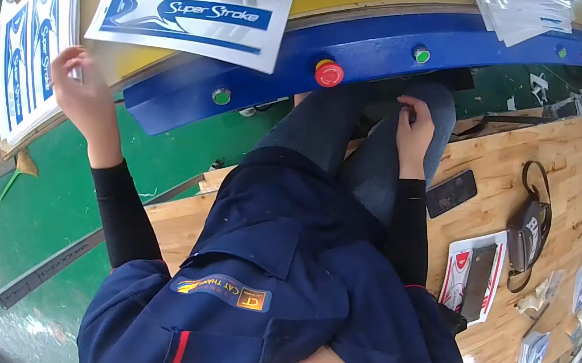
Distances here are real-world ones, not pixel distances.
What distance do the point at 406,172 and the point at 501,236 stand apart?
496mm

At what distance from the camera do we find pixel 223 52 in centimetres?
31.3

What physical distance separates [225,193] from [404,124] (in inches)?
13.21

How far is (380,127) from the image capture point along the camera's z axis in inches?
21.76

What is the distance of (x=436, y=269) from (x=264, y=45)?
2.300 ft

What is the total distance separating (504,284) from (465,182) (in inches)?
17.49

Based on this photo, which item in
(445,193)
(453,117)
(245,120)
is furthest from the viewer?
(245,120)

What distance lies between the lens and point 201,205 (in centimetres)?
63.9

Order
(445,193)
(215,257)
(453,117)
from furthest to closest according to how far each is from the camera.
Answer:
(445,193), (453,117), (215,257)

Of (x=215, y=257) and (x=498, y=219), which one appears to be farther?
(x=498, y=219)

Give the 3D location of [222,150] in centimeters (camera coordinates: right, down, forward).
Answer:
(-34.3, -15.7, 134.6)

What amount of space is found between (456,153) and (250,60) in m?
0.545

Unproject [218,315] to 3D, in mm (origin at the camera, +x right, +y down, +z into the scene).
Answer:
(-55, 104, 189)

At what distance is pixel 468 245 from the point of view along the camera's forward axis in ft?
2.114

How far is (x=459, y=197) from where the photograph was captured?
60.8 cm

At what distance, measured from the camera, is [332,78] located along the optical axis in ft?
1.176

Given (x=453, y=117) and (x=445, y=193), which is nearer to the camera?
(x=453, y=117)

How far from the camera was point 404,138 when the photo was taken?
0.438m

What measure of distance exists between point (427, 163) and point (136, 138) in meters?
1.426

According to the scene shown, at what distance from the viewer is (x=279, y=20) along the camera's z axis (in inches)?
11.82

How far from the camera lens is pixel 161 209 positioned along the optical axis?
0.644 m

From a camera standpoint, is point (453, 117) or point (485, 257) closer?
point (453, 117)

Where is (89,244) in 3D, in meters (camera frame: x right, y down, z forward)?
(-0.431, 0.135, 0.461)
